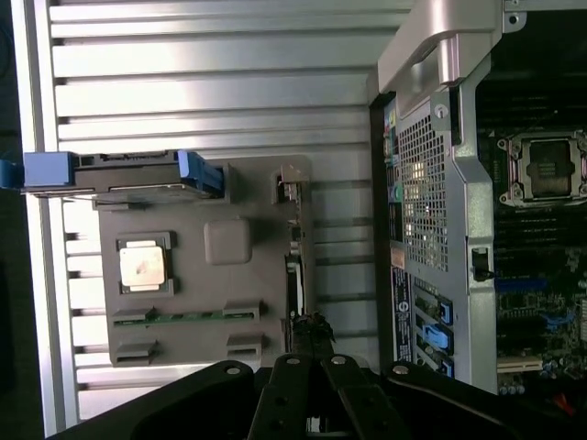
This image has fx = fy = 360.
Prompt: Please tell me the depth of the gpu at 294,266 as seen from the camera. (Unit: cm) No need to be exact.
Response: 30 cm.

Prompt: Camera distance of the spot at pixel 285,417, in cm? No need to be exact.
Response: 8 cm.

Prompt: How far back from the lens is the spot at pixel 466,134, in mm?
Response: 227 mm.

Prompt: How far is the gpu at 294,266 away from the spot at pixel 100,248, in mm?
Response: 214 mm.

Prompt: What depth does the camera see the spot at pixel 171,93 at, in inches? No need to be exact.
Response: 15 in.

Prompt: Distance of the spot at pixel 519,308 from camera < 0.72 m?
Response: Yes.

